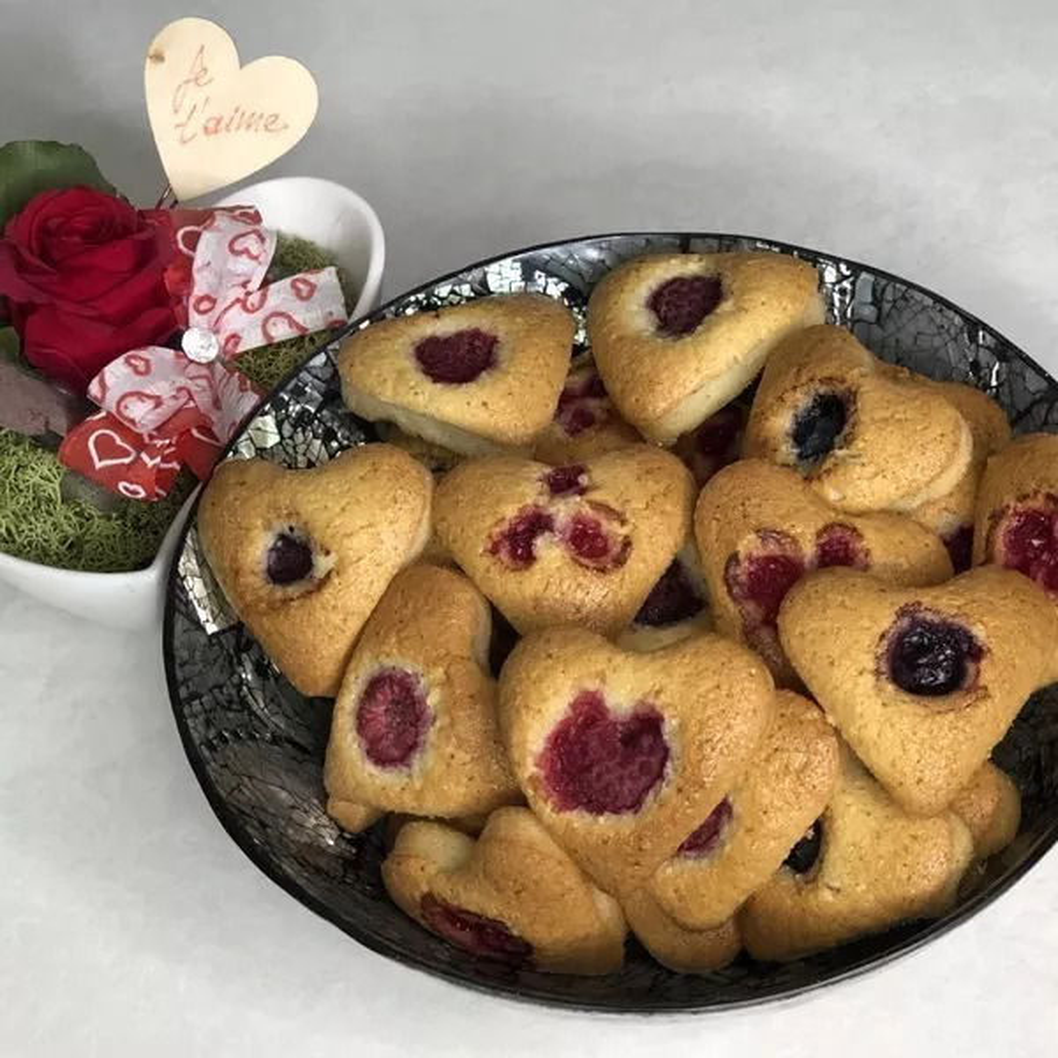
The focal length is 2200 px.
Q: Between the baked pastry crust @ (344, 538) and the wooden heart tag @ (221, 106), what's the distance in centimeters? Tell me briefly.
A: Close to 16.4 cm.
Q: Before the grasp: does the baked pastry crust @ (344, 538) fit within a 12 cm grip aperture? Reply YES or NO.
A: YES
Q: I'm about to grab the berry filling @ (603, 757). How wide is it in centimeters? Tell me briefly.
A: Close to 3.2 cm.
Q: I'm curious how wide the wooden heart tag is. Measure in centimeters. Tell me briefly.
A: Around 5.1 cm across.
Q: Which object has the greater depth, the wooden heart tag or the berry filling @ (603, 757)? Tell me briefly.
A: The wooden heart tag, by depth.
